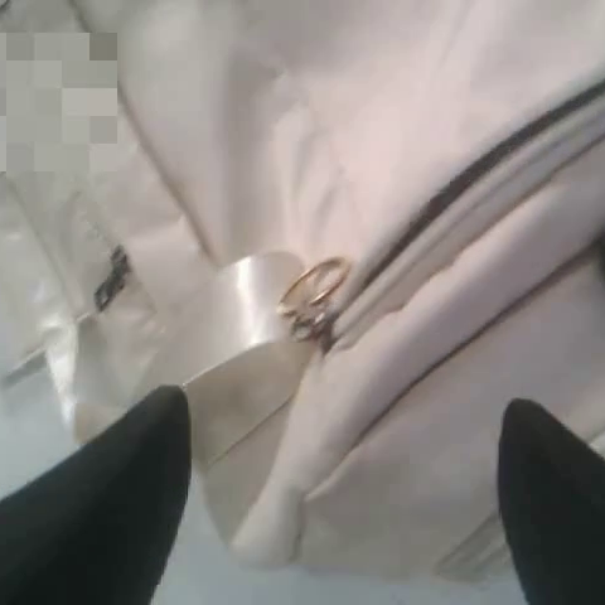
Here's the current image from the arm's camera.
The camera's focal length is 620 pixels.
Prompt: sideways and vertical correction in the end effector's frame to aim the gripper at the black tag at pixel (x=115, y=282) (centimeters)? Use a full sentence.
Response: It's 11.3 cm left and 3.9 cm down in the gripper's frame.

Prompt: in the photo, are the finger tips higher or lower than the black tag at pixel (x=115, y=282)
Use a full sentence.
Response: The finger tips are lower in the photo.

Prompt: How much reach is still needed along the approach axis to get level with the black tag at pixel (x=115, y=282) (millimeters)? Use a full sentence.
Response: To be level with the black tag at pixel (x=115, y=282), the gripper must still advance 191 mm.

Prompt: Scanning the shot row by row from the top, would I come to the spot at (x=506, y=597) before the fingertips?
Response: No.

